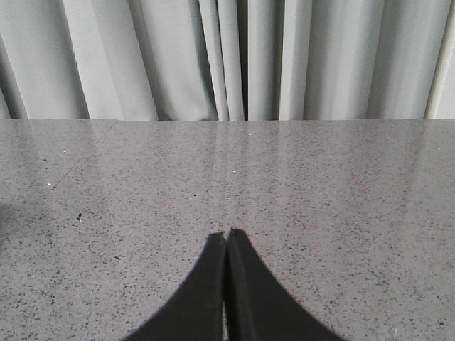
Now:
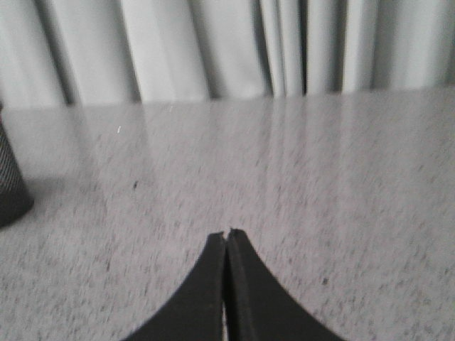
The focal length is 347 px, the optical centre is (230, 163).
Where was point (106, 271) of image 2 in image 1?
[52, 303]
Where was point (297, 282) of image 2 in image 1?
hidden
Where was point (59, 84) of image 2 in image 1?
[2, 99]
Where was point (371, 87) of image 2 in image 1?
[303, 116]
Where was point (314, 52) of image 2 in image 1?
[254, 83]
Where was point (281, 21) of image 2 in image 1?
[224, 54]
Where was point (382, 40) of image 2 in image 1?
[312, 75]
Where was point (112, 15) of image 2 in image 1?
[60, 35]
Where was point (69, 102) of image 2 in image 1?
[12, 116]
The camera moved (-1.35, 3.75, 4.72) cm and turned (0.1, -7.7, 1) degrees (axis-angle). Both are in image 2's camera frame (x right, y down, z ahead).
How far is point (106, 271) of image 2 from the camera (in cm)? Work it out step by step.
Same point in image 1: (52, 303)
Lens distortion: small
Corrected for the turn = (52, 303) rotated by (-0.1, 7.7, -1) degrees = (110, 298)
Disparity in y = 298 − 271 = 27 px
Pixels from centre = 298 − 163 = 135 px
Depth = (focal length × move down − pixels from centre × move ahead) ÷ disparity = (347 × 3.75 − 135 × 4.72) ÷ 27 = (1301.25 − 637.2) ÷ 27 = 664.05 ÷ 27 = 24.6 cm
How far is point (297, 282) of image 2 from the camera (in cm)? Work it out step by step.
Same point in image 1: hidden, so can't triangulate
Estimated depth ≈ 21.7 cm
